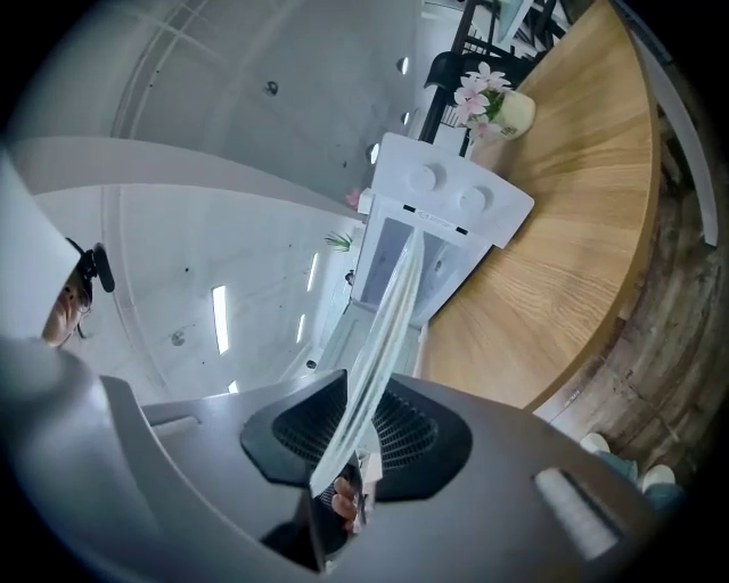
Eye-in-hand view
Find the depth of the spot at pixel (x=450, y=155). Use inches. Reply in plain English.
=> The spot at pixel (x=450, y=155) appears at a camera distance of 7.1 in.
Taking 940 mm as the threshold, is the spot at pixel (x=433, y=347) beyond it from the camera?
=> No.
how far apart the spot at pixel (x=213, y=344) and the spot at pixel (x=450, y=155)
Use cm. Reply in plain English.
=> In the real scene, the spot at pixel (x=213, y=344) and the spot at pixel (x=450, y=155) are separated by 413.1 cm, point to point.
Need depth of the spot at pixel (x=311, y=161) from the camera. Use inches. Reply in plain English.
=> The z-distance from the camera to the spot at pixel (x=311, y=161) is 110.1 in.
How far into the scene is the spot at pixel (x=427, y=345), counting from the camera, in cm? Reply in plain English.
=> The z-distance from the camera to the spot at pixel (x=427, y=345) is 45.3 cm.
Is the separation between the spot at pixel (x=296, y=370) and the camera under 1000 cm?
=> Yes.
